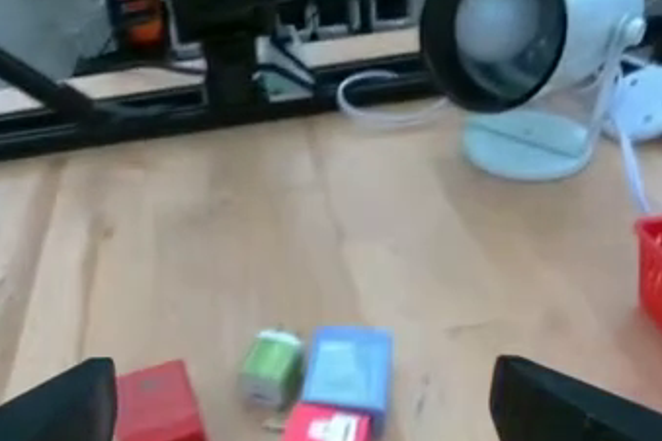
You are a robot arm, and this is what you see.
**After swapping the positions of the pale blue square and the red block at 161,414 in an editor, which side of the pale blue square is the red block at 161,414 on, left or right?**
right

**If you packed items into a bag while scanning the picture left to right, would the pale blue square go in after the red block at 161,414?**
yes

